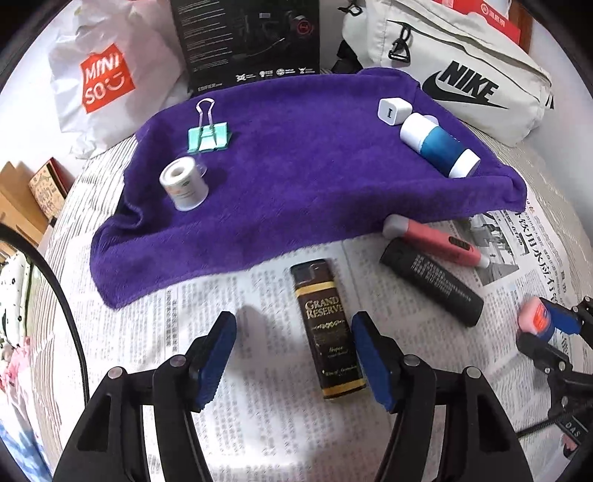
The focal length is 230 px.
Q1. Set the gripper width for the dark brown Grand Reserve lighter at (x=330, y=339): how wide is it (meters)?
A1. 0.022m

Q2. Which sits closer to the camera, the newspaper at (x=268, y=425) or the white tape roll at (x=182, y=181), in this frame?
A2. the newspaper

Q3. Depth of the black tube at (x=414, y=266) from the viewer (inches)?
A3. 4.8in

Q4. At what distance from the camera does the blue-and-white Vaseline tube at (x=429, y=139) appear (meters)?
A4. 0.151m

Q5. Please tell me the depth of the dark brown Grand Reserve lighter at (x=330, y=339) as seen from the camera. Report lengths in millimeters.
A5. 110mm

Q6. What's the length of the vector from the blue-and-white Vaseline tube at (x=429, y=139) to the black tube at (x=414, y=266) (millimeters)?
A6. 120mm

